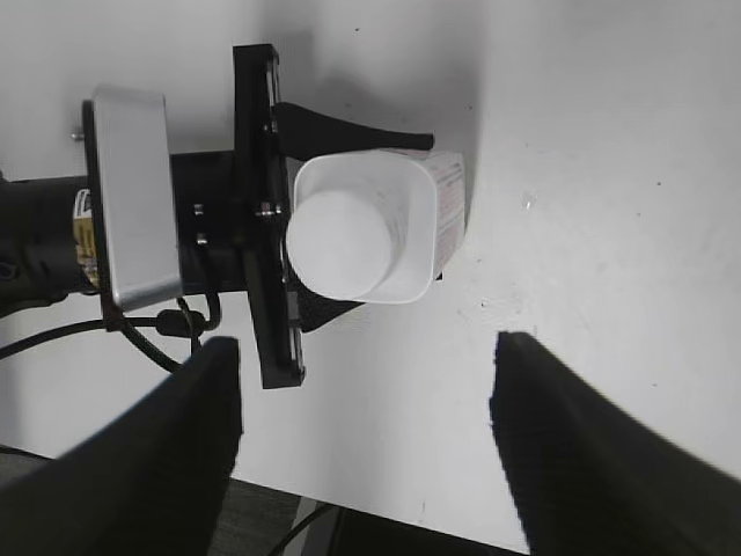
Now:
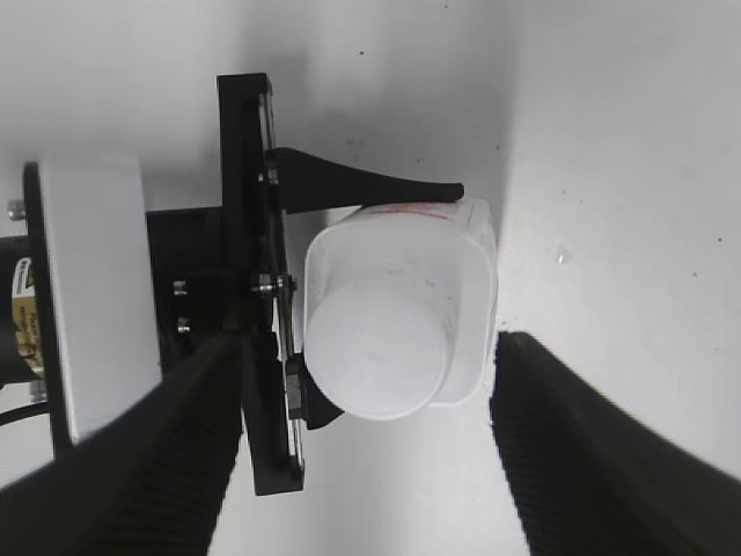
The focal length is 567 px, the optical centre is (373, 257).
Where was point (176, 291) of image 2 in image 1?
[196, 211]
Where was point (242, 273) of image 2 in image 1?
[248, 202]
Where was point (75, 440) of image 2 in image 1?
[117, 299]
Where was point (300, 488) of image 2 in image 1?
[299, 384]
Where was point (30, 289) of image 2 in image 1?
[87, 212]
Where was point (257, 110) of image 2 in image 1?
[265, 75]
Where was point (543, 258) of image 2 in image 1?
[511, 204]
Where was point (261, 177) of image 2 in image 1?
[265, 127]
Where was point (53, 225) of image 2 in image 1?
[104, 140]
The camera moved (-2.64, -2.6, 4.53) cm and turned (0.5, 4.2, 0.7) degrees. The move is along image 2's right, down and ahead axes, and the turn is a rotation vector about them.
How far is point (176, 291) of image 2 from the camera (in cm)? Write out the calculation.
In image 1: (196, 211)
Lens distortion: small
Corrected for the turn = (196, 211) rotated by (-0.5, -4.2, -0.7) degrees = (149, 217)
Parallax in y = 217 - 291 = -74 px
Pixels from centre = 217 - 257 = -40 px
Depth = (focal length * move down - pixels from centre * move ahead) / parallax = (567 * (-2.6) - (-40) * 4.53) / (-74) = (-1474.2 - (-181.2)) / (-74) = -1293 / (-74) = 17.5 cm
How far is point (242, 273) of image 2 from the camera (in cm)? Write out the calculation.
In image 1: (248, 202)
Lens distortion: small
Corrected for the turn = (248, 202) rotated by (-0.5, -4.2, -0.7) degrees = (203, 208)
Parallax in y = 208 - 273 = -65 px
Pixels from centre = 208 - 257 = -49 px
Depth = (focal length * move down - pixels from centre * move ahead) / parallax = (567 * (-2.6) - (-49) * 4.53) / (-65) = (-1474.2 - (-221.97)) / (-65) = -1252.23 / (-65) = 19.3 cm
